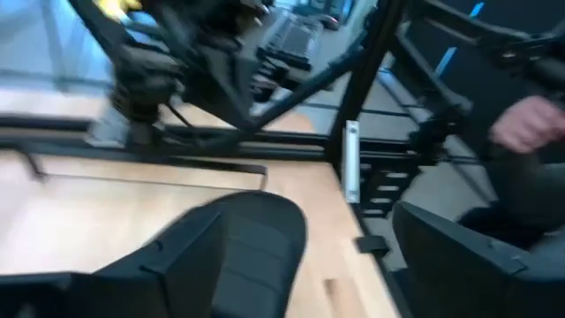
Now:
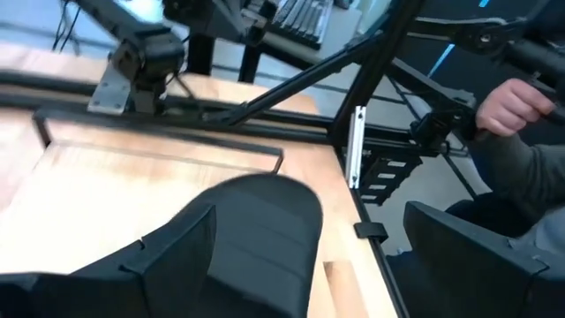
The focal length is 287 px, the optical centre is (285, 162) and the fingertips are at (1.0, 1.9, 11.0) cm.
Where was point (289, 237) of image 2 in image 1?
[269, 252]
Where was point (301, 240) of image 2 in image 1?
[281, 255]
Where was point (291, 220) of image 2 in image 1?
[273, 235]
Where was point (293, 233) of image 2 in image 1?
[273, 248]
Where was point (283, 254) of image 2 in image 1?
[258, 268]
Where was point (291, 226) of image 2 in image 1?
[272, 241]
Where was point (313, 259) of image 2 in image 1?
[293, 273]
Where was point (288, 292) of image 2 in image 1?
[263, 307]
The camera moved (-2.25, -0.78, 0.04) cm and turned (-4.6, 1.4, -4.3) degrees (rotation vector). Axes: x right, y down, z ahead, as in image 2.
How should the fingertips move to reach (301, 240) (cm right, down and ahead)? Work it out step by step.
Match in image 1: (281, 255)
Lens distortion: small
With the camera's turn undone = (281, 255) rotated by (4.6, -1.4, 4.3) degrees = (268, 229)
Shift in x = 268 - 301 = -33 px
Pixels from centre = 268 - 285 = -17 px
Depth = (focal length * move right - pixels from centre * move ahead) / shift = (287 * (-2.25) - (-17) * 0.04) / (-33) = (-645.75 - (-0.68)) / (-33) = -645.07 / (-33) = 19.5 cm
Right of the camera = (x - centre x) * depth / focal length = (301 - 285) * 19.5 / 287 = 1.1 cm
Down from the camera = (y - centre y) * depth / focal length = (240 - 162) * 19.5 / 287 = 5.3 cm
From the fingertips = (right, down, depth) - fingertips = (1.1, 5.3, 19.5) - (1.0, 1.9, 11.0) = (0.1, 3.4, 8.5) cm
Between the fingers? no
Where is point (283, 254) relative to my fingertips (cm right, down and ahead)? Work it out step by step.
Match in image 1: (258, 268)
Lens distortion: small
With the camera's turn undone = (258, 268) rotated by (4.6, -1.4, 4.3) degrees = (245, 240)
Shift in x = 245 - 283 = -38 px
Pixels from centre = 245 - 285 = -40 px
Depth = (focal length * move right - pixels from centre * move ahead) / shift = (287 * (-2.25) - (-40) * 0.04) / (-38) = (-645.75 - (-1.6)) / (-38) = -644.15 / (-38) = 17.0 cm
Right of the camera = (x - centre x) * depth / focal length = (283 - 285) * 17.0 / 287 = -0.1 cm
Down from the camera = (y - centre y) * depth / focal length = (254 - 162) * 17.0 / 287 = 5.4 cm
From the fingertips = (right, down, depth) - fingertips = (-0.1, 5.4, 17.0) - (1.0, 1.9, 11.0) = (-1.1, 3.5, 6.0) cm
Between the fingers? no
